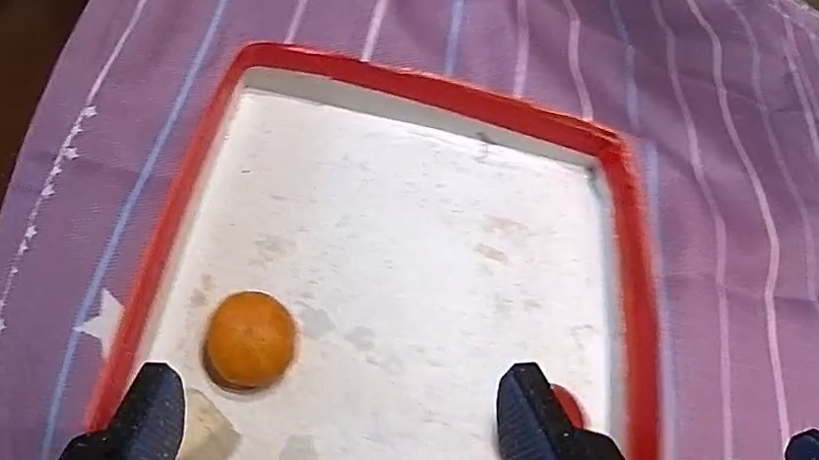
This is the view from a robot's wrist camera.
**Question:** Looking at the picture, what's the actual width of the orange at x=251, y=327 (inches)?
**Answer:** Just about 1.3 inches.

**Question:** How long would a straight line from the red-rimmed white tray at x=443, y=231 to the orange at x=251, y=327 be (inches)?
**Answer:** About 4.2 inches.

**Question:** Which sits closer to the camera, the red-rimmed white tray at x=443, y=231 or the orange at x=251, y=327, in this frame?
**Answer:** The orange is the nearer one.

